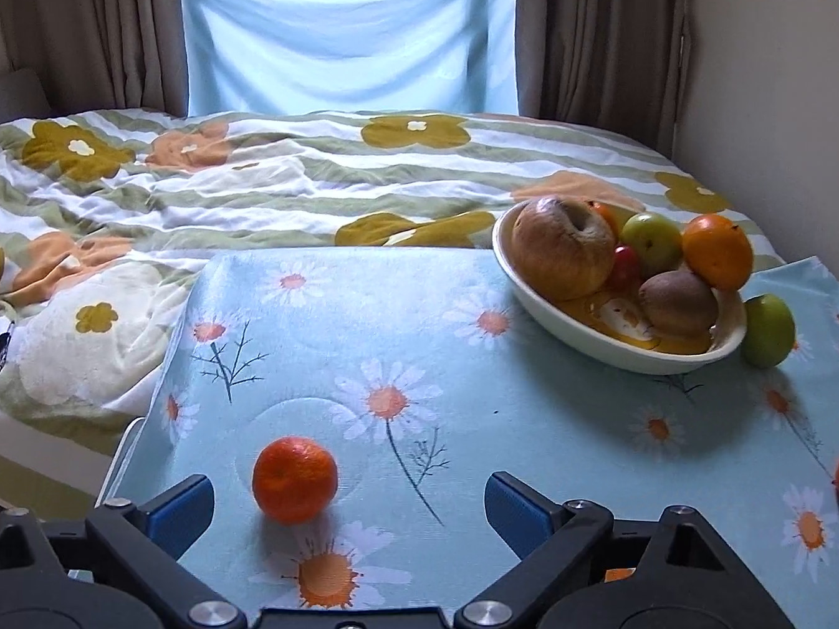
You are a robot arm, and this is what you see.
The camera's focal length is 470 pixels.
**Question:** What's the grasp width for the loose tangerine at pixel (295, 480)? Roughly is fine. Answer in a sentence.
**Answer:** Width-wise, the loose tangerine at pixel (295, 480) comes in at 4cm.

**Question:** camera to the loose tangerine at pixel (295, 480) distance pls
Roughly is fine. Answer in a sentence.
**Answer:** From the viewpoint of this photo, the loose tangerine at pixel (295, 480) is 19cm away.

